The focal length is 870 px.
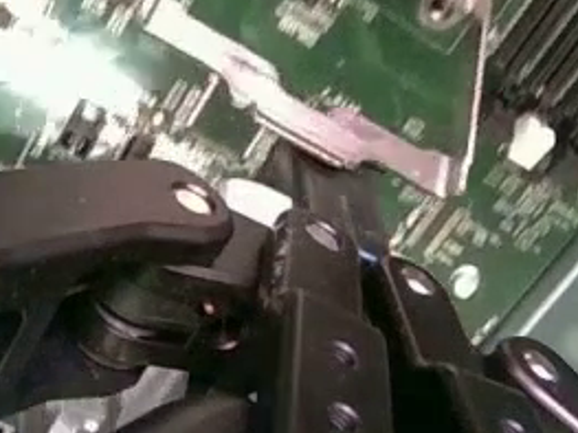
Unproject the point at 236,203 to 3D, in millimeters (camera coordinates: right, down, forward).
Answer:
(-8, -2, 136)

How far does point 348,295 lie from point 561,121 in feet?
0.348

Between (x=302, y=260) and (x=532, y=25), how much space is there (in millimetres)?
105

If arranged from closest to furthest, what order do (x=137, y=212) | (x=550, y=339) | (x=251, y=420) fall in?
1. (x=251, y=420)
2. (x=137, y=212)
3. (x=550, y=339)

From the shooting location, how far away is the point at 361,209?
0.154 m

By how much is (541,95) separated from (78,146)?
4.24 inches

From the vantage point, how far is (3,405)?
9.8 centimetres

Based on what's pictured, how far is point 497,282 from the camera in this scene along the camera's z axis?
8.95 inches

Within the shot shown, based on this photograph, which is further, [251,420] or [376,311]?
[376,311]

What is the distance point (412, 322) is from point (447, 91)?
0.097 metres

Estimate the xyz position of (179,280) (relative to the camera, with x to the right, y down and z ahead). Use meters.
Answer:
(-0.015, 0.008, 0.115)

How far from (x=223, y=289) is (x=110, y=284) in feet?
0.051

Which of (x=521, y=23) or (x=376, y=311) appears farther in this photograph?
(x=521, y=23)

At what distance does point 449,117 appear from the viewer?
0.679ft

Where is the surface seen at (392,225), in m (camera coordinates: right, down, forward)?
(0.025, 0.002, 0.217)

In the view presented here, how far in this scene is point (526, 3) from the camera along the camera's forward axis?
0.196m

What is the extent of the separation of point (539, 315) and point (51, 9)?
5.52 inches

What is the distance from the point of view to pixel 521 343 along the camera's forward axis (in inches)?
5.04

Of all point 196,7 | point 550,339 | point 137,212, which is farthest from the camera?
point 550,339

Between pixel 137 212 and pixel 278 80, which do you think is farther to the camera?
pixel 278 80

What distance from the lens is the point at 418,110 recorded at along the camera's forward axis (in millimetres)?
206

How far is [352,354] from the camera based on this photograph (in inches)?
3.74

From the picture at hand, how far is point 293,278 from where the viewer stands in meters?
0.113
